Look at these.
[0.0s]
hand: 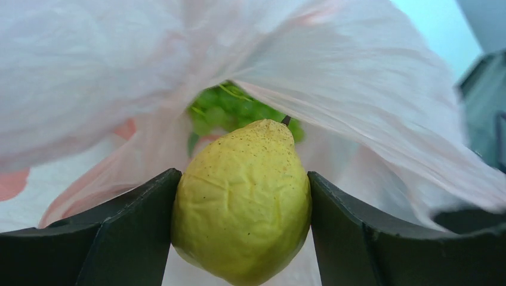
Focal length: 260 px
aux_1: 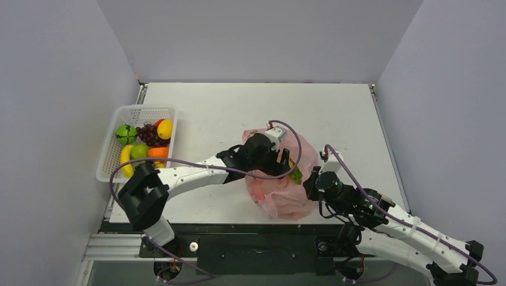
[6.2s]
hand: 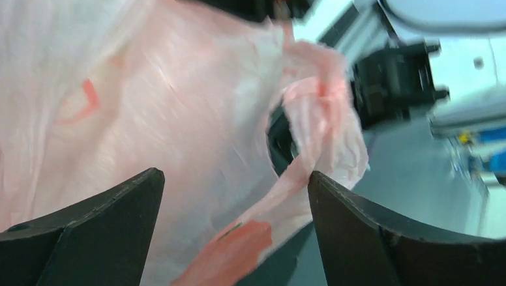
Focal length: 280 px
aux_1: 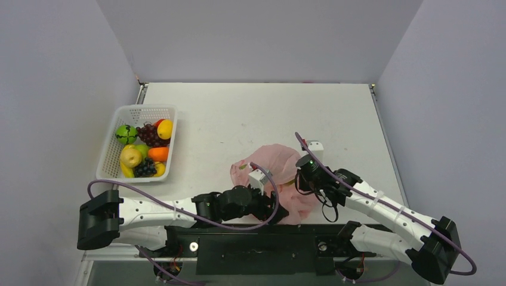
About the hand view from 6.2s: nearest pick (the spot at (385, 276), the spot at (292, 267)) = The spot at (385, 276)
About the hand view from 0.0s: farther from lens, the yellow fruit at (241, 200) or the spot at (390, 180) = The spot at (390, 180)
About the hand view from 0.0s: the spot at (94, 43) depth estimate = 227 millimeters
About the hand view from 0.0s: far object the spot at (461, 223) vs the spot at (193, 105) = The spot at (193, 105)
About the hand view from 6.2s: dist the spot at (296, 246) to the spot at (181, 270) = 143 millimeters
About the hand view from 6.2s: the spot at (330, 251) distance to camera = 110 millimeters
